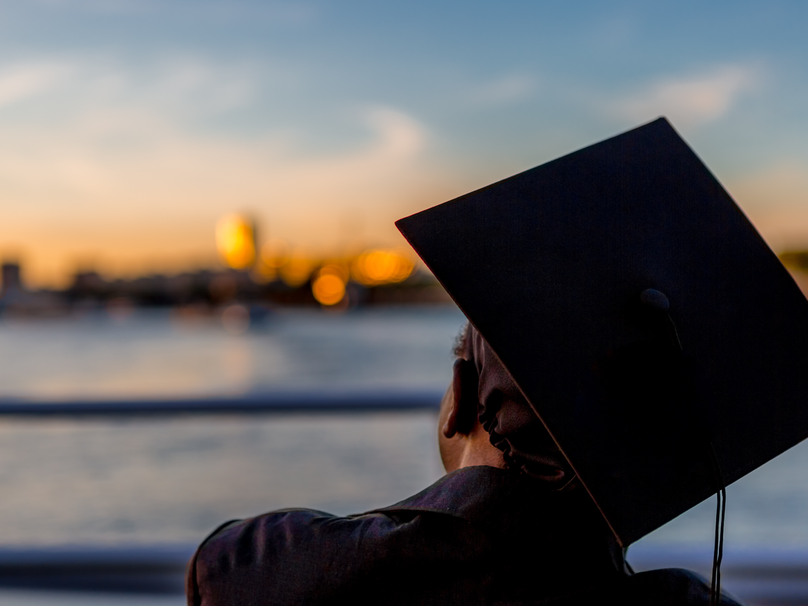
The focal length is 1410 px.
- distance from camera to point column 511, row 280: 88 cm
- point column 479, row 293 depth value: 87 cm
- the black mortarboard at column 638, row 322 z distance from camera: 89 cm
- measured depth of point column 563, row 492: 88 cm
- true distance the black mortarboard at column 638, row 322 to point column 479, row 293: 10 cm
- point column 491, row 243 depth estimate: 89 cm
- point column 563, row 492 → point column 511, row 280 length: 14 cm
